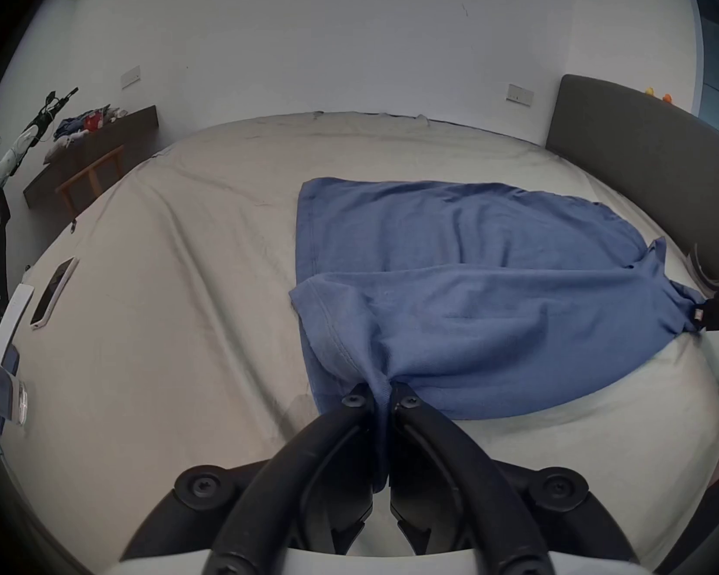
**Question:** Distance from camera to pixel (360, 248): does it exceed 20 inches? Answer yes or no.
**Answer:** No.

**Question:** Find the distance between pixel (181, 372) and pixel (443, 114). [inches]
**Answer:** Roughly 54.1 inches.

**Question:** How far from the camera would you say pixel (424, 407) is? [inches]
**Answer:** Roughly 3.2 inches.

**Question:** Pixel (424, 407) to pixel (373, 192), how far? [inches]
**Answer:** Roughly 11.9 inches.

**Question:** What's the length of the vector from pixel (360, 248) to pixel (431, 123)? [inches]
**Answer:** Roughly 40.5 inches.

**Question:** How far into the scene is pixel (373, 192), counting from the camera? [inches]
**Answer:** Roughly 12.8 inches.

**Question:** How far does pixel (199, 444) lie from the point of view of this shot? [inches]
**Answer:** Roughly 4.7 inches.

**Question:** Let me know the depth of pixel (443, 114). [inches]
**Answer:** Roughly 39.1 inches.

